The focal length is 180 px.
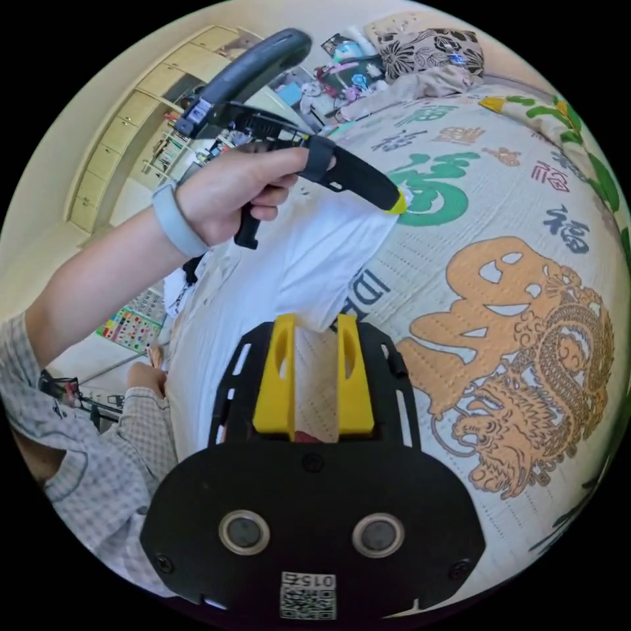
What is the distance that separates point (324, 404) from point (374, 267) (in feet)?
0.441

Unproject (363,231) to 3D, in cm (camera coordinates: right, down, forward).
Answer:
(5.5, -10.3, 19.5)

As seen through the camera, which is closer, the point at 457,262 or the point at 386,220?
the point at 457,262

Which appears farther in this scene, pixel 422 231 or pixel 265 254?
pixel 265 254

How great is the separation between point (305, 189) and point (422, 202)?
1.043ft

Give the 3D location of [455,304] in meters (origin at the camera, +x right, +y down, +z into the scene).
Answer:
(0.102, -0.012, 0.113)

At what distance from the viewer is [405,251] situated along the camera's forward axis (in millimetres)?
154

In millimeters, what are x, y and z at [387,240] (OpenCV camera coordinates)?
(73, -82, 171)

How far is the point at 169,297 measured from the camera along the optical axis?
83.9 cm

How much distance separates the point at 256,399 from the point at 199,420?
0.342 meters

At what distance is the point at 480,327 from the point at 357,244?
148 millimetres

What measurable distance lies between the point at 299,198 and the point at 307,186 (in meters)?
0.047

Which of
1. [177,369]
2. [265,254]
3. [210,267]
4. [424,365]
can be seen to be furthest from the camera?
[210,267]

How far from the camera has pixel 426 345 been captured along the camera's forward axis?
4.61 inches

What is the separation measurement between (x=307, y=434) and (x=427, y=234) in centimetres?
21.4

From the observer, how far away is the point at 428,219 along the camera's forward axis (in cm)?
14.8

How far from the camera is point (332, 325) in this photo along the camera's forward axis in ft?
0.570

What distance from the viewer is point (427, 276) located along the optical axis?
0.134 metres

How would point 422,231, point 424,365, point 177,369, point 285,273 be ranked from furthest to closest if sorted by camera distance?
point 177,369, point 285,273, point 422,231, point 424,365

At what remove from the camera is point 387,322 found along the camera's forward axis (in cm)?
14.3

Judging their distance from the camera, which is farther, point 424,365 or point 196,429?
point 196,429

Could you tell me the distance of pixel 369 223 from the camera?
0.631ft

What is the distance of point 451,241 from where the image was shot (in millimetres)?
127
